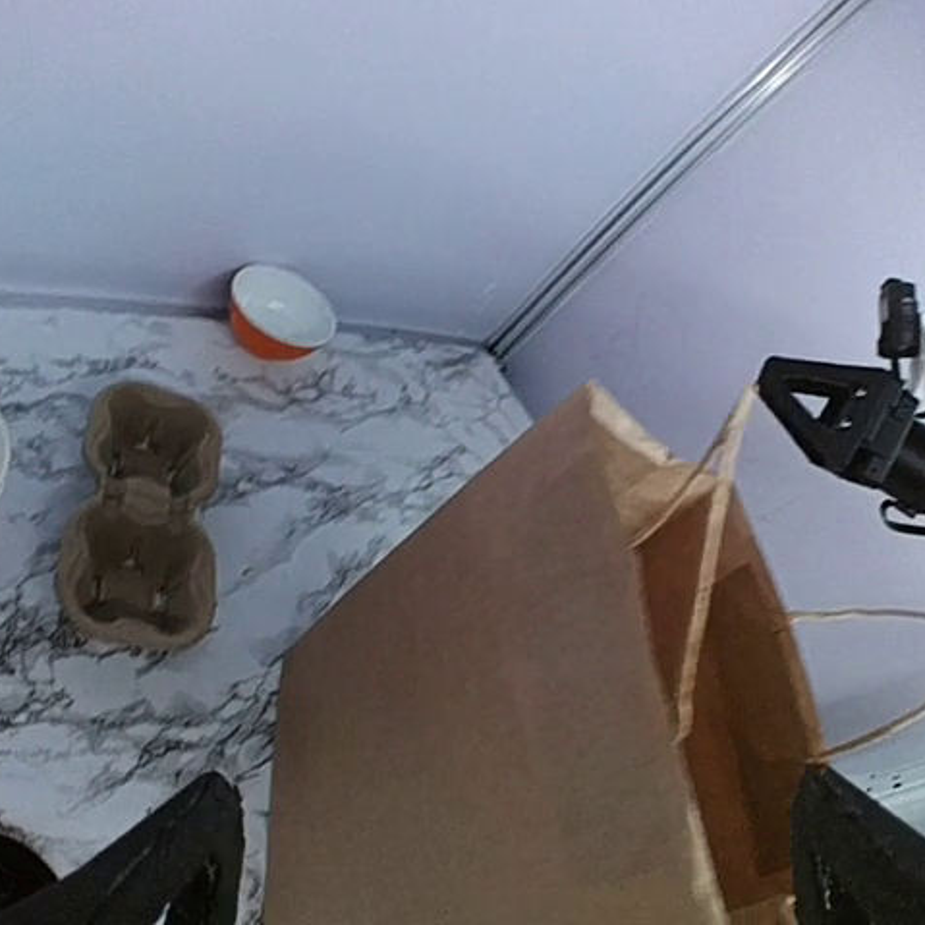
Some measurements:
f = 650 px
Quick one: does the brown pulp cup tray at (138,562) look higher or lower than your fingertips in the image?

higher

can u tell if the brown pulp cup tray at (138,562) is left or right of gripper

left

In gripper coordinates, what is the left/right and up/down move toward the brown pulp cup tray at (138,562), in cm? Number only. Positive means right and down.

-25.3, 13.1

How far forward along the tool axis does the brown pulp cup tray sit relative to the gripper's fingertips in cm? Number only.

26.8

